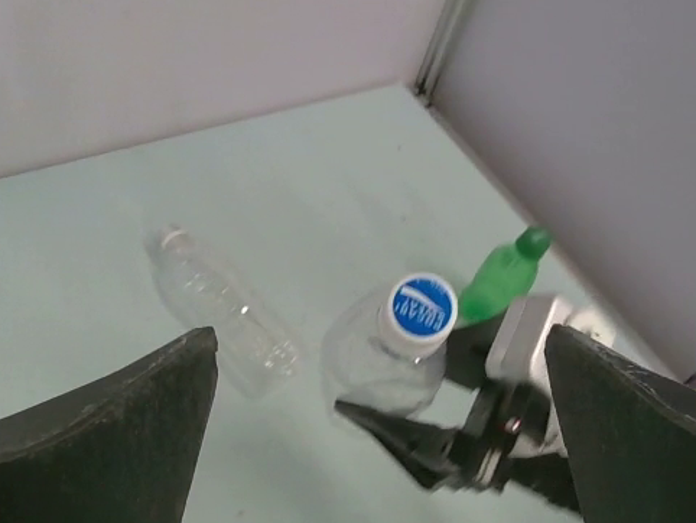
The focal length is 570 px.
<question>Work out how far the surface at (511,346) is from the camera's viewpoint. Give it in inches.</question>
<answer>9.1in</answer>
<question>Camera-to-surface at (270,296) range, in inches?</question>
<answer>25.3in</answer>
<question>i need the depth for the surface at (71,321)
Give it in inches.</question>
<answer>22.8in</answer>
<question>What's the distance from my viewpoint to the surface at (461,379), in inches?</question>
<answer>14.3in</answer>
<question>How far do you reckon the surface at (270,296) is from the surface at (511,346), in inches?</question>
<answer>17.3in</answer>
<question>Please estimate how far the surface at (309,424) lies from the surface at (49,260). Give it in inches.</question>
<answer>12.7in</answer>
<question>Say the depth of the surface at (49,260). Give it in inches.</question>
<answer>24.0in</answer>
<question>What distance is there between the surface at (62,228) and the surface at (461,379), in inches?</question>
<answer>19.1in</answer>
